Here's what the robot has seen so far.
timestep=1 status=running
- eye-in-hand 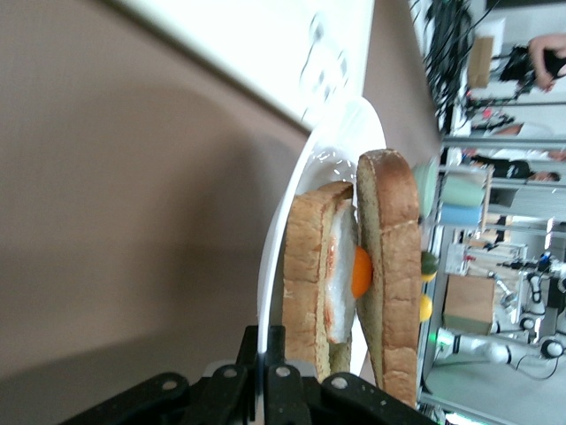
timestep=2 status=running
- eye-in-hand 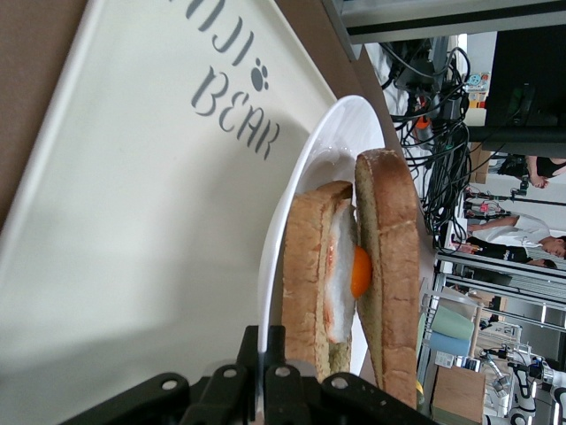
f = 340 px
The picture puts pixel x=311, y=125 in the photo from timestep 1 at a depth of 13 inches.
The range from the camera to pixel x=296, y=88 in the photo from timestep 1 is 12 inches.
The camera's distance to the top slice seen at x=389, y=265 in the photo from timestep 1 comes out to 7 inches.
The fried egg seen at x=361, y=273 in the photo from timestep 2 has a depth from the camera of 7 inches.
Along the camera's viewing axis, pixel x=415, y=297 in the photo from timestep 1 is 7 inches out.
